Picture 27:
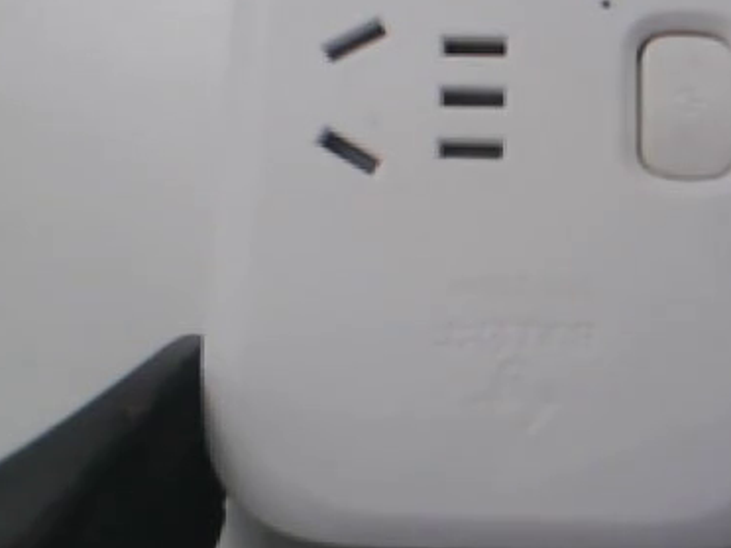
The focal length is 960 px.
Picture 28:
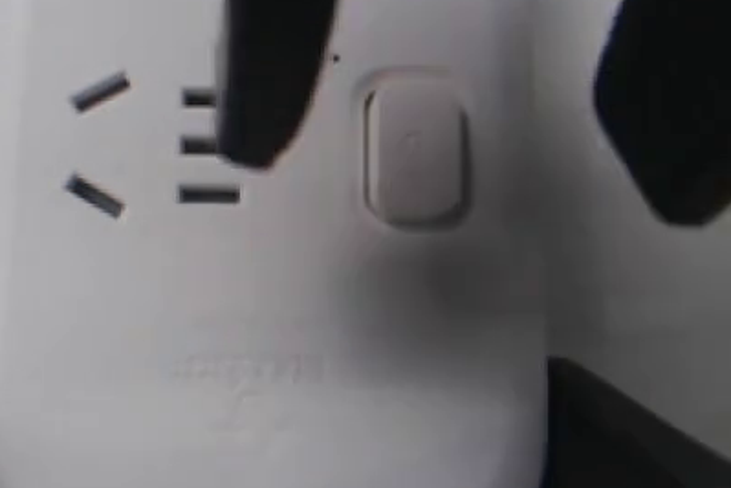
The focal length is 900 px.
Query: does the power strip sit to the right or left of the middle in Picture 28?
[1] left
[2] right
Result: 1
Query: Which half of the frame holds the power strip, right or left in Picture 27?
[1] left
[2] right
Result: 2
